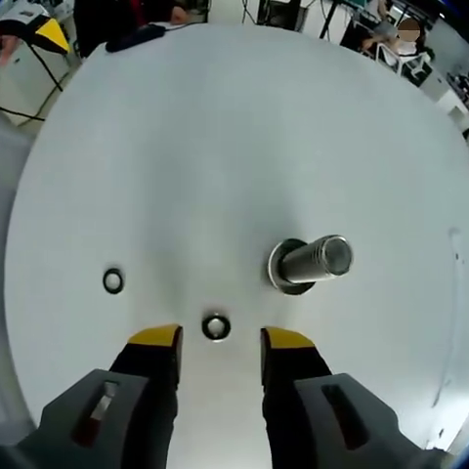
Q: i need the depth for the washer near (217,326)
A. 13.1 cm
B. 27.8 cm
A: A.
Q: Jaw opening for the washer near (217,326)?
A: 1.9 cm
